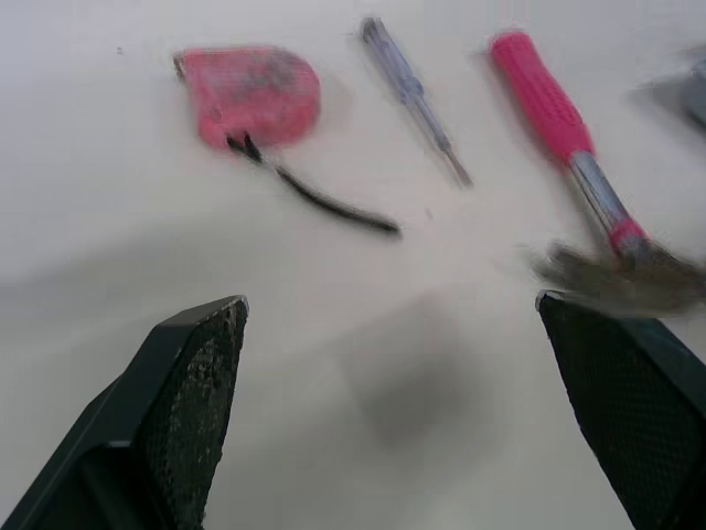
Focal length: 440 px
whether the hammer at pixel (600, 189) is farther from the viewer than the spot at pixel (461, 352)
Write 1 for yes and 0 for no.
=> 1
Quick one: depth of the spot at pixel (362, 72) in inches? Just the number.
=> 8.7
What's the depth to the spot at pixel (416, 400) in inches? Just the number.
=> 4.9
